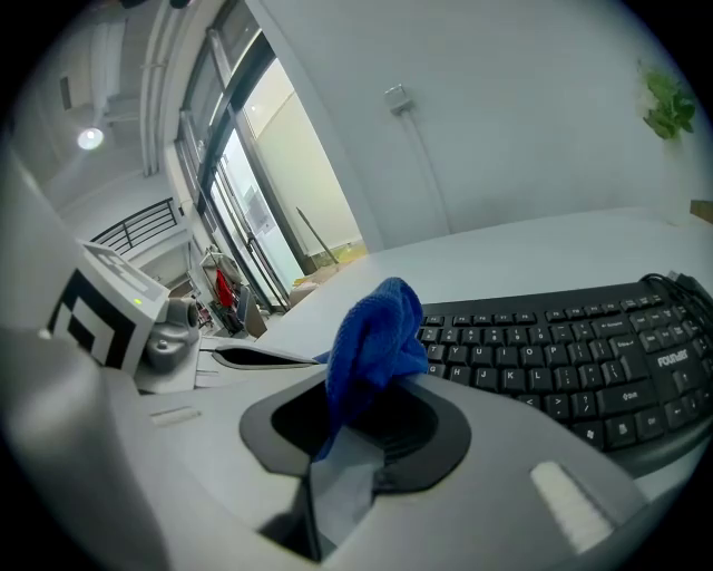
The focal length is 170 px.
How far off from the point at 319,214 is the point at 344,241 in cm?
29.4

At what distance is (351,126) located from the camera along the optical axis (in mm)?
519

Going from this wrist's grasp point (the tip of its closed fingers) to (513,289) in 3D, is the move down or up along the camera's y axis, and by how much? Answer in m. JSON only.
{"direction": "up", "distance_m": 0.043}

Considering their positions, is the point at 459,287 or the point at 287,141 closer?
the point at 459,287

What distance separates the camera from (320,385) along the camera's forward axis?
7.7cm

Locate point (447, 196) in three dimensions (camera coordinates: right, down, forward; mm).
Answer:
(307, -295, 512)

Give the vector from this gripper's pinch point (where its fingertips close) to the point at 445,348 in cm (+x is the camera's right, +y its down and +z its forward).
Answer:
(7.9, 0.3, 2.0)

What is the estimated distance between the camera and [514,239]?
0.268m

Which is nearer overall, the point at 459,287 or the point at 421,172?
the point at 459,287

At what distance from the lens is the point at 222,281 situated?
211.9cm

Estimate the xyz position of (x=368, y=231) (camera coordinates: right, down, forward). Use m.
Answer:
(0.040, -0.219, 0.720)

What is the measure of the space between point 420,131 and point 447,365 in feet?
2.195

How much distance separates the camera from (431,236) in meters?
0.614

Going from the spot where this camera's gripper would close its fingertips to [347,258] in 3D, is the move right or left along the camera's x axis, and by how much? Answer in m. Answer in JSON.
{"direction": "left", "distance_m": 0.091}

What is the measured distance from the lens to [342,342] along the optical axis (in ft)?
0.242

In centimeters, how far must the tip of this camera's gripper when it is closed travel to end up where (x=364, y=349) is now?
3.8

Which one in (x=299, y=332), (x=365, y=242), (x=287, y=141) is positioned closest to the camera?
(x=299, y=332)

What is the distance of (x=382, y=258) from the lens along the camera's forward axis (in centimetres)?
52.9

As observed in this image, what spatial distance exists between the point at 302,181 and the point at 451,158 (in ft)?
3.581

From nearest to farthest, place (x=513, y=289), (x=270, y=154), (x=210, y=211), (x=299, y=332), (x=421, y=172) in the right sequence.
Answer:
1. (x=513, y=289)
2. (x=299, y=332)
3. (x=421, y=172)
4. (x=270, y=154)
5. (x=210, y=211)

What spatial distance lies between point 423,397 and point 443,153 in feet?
2.159

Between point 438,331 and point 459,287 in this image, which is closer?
point 438,331

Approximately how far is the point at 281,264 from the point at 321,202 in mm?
990

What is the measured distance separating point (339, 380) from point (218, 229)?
3.377 meters

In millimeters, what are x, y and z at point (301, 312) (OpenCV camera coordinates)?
(-141, 77, 395)

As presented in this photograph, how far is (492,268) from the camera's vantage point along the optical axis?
0.742 feet

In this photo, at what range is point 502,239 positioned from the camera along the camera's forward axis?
0.960 feet
